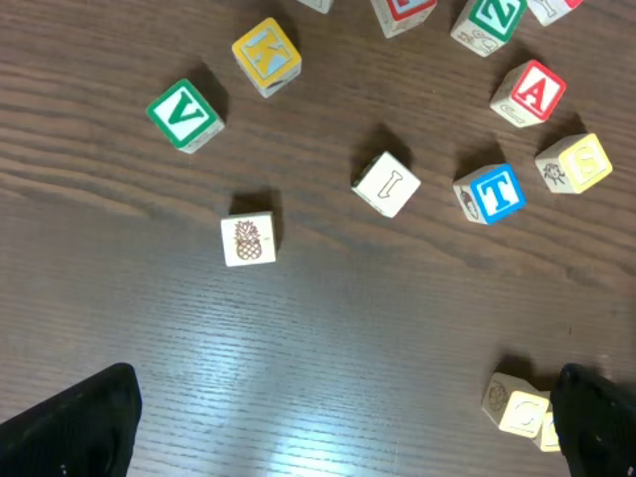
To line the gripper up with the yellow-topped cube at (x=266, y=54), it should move four centimetres to the left and six centimetres up.
